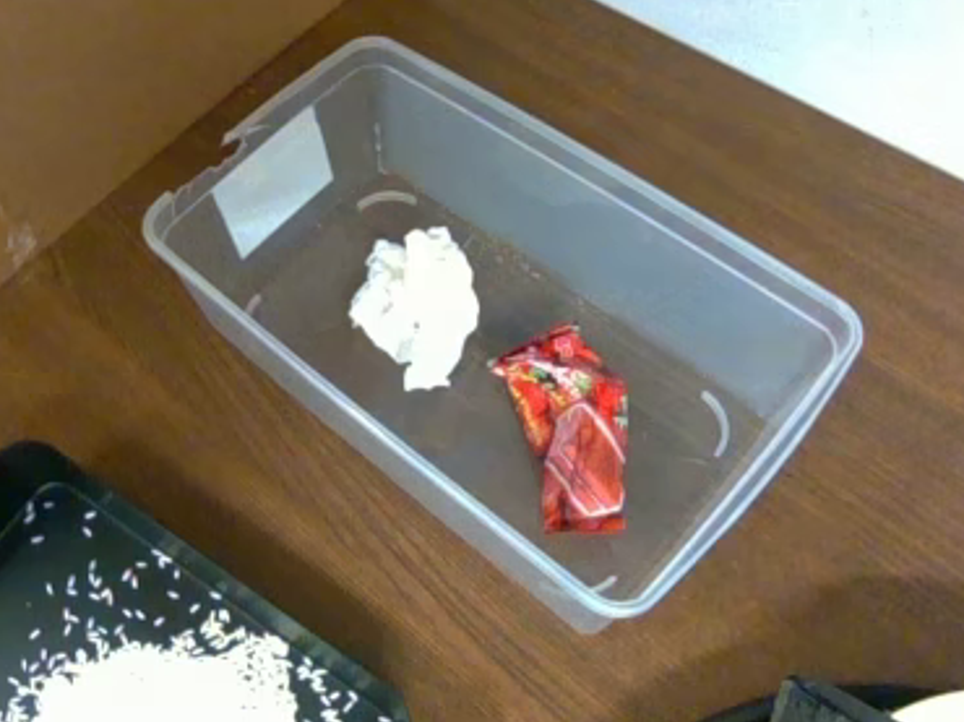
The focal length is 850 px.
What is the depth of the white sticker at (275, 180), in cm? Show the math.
Real size ≈ 8.0 cm
Edge pixels: (224, 226), (322, 140)
Apparent size = √((322 − 224)² + (226 − 140)²) = 130 px
Distance = focal length × real size / apparent size = 850 × 8.0 / 130 = 52.3 cm
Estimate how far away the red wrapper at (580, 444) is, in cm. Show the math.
Real size ≈ 11.2 cm
Edge pixels: (544, 335), (609, 530)
Apparent size = √((609 − 544)² + (530 − 335)²) = 206 px
Distance = focal length × real size / apparent size = 850 × 11.2 / 206 = 46.2 cm
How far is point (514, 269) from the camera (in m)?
0.525
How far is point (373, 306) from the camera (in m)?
0.495
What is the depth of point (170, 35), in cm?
54.1
